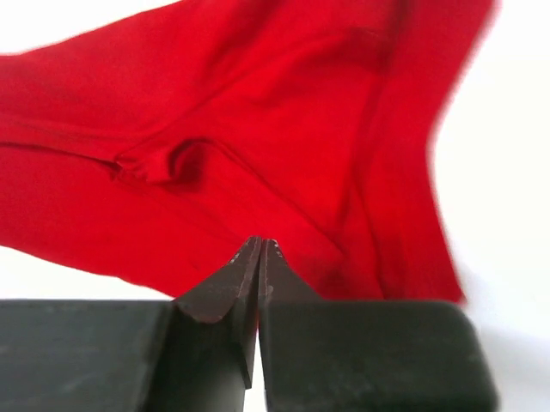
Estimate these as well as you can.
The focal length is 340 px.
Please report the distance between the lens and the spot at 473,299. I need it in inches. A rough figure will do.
7 inches

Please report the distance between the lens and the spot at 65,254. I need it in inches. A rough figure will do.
12 inches

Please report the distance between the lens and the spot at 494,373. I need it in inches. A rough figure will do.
7 inches

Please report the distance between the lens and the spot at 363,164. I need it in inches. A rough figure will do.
7 inches

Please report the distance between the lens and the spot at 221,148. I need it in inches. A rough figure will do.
9 inches

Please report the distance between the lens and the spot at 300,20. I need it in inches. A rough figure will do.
8 inches

